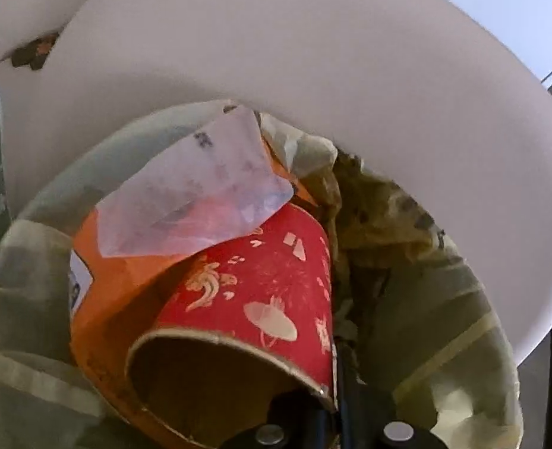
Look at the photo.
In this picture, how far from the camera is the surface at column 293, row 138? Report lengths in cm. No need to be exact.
15 centimeters
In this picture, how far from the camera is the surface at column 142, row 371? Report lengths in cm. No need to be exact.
10 centimeters
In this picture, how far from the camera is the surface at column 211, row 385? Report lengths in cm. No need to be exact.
11 centimeters
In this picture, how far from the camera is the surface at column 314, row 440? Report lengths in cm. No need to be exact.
7 centimeters
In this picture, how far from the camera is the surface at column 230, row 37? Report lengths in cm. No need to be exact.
14 centimeters
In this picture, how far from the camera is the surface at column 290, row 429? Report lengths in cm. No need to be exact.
8 centimeters
